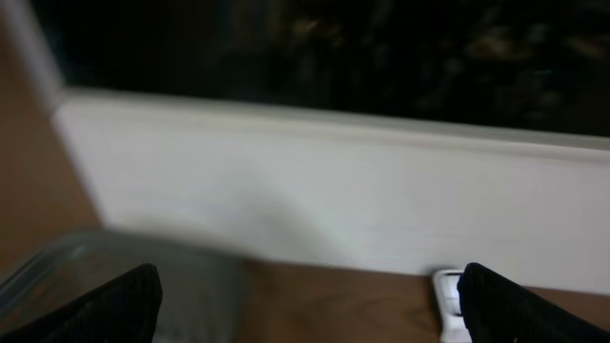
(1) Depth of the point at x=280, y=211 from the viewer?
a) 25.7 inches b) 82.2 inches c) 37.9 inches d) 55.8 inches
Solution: a
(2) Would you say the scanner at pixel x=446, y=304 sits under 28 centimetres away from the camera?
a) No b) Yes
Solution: a
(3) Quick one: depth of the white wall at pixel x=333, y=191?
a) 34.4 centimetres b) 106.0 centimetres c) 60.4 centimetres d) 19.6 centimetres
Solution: c
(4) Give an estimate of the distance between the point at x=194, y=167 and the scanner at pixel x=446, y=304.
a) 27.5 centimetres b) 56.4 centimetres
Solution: b
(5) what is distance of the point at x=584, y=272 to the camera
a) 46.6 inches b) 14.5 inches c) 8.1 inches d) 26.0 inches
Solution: d
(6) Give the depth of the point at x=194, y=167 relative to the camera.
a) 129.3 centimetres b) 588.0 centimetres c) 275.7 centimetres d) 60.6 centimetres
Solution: d
